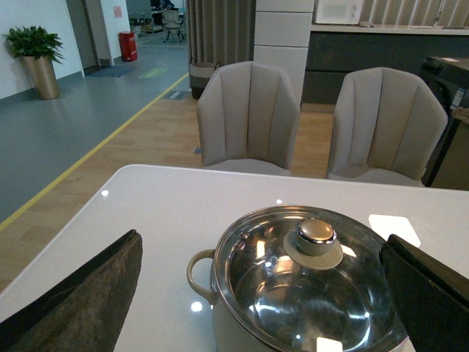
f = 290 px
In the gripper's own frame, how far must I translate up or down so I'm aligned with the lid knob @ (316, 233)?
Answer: Down by 140 millimeters
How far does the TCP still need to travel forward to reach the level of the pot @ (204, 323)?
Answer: Approx. 201 millimeters
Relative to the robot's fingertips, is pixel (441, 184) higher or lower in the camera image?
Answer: Higher
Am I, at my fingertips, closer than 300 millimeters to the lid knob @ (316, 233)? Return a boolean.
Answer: True
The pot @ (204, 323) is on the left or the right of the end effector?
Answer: Left
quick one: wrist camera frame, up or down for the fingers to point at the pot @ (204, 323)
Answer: Down
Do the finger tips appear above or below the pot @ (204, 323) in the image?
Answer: Above
